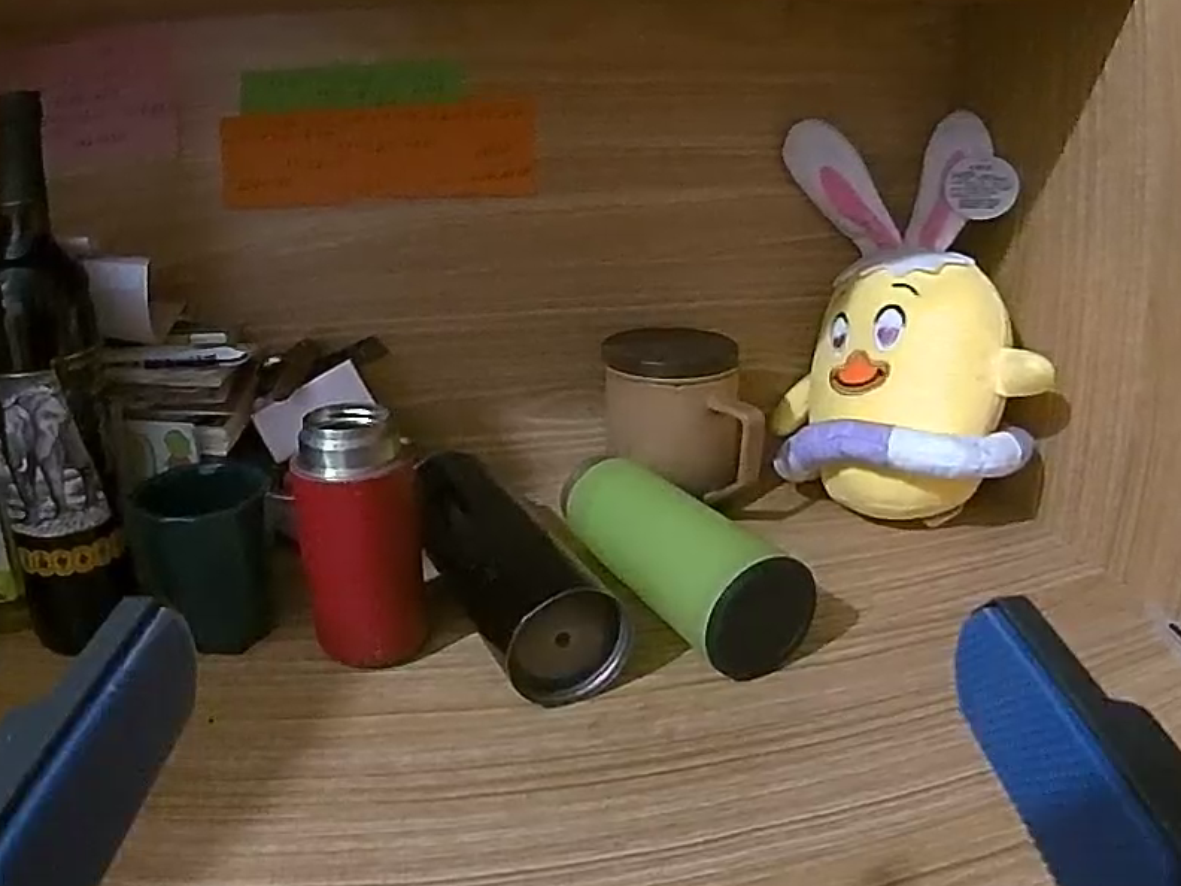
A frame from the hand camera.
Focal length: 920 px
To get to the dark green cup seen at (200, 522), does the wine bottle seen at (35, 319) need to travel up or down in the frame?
Down.
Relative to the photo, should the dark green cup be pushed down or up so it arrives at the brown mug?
Up.
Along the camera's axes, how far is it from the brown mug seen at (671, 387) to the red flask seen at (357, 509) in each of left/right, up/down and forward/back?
Left by 16.2 cm, down by 5.2 cm and back by 14.9 cm.
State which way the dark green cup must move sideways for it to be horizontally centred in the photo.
Right.
